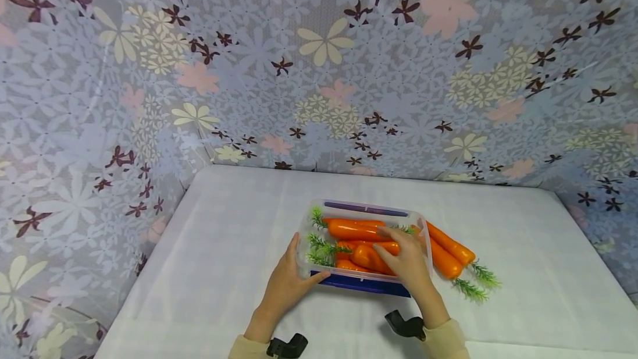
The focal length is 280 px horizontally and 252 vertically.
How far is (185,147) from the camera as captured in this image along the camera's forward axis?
2.339 feet

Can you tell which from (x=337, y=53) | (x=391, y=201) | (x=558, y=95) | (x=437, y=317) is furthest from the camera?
(x=391, y=201)

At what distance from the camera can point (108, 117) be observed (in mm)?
432

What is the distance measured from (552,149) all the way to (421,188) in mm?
320

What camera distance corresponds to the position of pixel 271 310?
48.7 centimetres

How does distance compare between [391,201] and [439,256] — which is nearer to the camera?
[439,256]

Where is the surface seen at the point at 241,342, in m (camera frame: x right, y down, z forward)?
(-0.121, 0.282, 0.458)

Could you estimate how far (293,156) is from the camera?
755 mm

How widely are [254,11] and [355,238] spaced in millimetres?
483

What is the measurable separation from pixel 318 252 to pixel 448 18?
0.499 m

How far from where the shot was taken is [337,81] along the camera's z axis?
51.7cm

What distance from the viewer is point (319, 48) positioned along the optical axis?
18.21 inches

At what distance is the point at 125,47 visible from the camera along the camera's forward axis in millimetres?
448

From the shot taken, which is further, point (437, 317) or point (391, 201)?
point (391, 201)

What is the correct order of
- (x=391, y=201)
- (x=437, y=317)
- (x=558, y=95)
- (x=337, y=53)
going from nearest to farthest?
(x=437, y=317)
(x=337, y=53)
(x=558, y=95)
(x=391, y=201)

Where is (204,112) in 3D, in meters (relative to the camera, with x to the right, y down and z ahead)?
(-0.257, -0.168, 0.634)

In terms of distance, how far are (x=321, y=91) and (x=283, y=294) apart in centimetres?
41.9

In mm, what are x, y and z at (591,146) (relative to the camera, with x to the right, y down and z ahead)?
(618, -82, 607)

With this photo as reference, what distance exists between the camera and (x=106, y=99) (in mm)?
420

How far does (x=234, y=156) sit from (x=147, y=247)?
0.310m

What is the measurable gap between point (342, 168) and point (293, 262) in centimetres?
35.4

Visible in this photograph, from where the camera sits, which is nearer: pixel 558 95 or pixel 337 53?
pixel 337 53

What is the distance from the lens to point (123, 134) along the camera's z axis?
46.8 centimetres
